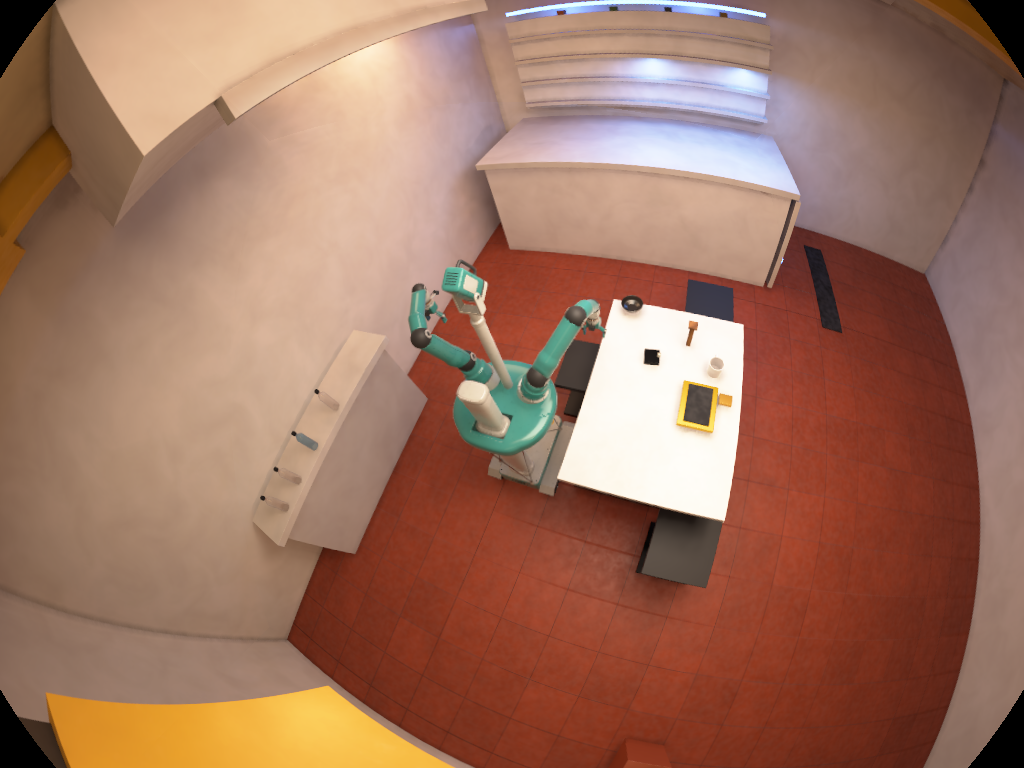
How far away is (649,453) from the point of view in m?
1.667

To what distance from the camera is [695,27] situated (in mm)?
1778

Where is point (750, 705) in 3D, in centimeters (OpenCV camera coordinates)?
(157.7, 212.6, 130.1)

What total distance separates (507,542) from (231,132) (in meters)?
3.162

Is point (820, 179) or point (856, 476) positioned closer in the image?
point (856, 476)

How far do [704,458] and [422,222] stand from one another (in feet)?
9.594

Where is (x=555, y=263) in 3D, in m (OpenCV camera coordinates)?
(0.460, -1.275, 3.639)

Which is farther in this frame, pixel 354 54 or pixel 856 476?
pixel 856 476

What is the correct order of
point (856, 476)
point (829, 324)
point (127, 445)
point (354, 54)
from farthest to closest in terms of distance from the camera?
1. point (829, 324)
2. point (856, 476)
3. point (354, 54)
4. point (127, 445)

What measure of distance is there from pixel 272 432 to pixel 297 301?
0.899 meters

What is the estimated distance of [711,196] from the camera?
239.7 cm

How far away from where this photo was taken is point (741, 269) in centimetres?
286.2

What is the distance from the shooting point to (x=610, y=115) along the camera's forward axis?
312.7 cm

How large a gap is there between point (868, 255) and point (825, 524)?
360.6 centimetres

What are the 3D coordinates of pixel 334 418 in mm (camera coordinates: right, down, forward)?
(-1154, 224, 2137)

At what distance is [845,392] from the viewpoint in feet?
7.100

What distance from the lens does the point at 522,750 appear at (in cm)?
151.4

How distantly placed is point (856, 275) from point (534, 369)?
4.195m

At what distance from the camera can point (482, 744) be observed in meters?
1.578

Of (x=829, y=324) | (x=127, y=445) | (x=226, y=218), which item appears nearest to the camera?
(x=127, y=445)

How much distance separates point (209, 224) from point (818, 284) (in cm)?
509.0

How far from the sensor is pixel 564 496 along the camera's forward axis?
2430 mm

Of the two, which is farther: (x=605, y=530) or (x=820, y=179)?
(x=820, y=179)
